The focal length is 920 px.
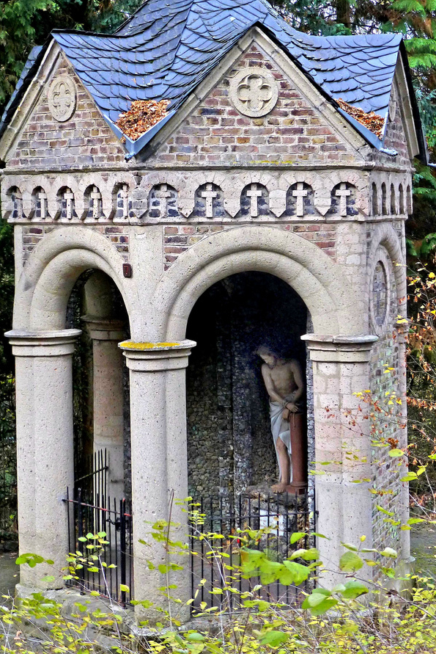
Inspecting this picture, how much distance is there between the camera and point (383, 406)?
8.67m

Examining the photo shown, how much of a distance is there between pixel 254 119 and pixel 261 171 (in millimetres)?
443

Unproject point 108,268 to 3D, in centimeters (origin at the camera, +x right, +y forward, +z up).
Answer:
(-97, 822, 52)

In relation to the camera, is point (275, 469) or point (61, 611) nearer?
point (61, 611)

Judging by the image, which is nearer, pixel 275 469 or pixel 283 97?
pixel 283 97

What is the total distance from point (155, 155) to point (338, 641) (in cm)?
406

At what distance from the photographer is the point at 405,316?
9165mm

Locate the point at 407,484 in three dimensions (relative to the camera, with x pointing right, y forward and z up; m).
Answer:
(1.74, 8.58, -1.45)

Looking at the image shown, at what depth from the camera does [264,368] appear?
33.7 ft

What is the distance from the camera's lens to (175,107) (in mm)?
7737

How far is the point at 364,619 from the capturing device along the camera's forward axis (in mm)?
6051

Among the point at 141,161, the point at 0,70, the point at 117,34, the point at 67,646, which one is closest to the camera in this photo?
the point at 67,646

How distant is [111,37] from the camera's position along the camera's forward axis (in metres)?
8.87

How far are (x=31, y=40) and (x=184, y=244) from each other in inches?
196

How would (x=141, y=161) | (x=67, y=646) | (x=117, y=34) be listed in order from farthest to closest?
(x=117, y=34) > (x=141, y=161) > (x=67, y=646)

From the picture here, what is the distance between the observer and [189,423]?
36.0ft

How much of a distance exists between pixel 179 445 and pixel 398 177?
10.8 ft

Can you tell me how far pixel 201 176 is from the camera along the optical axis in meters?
7.78

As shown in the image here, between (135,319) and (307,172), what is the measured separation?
1.93m

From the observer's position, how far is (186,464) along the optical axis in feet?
26.6

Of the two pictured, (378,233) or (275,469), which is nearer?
(378,233)

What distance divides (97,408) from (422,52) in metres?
7.47

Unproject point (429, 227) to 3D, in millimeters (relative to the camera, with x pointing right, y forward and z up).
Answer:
(3349, 14677, 1571)
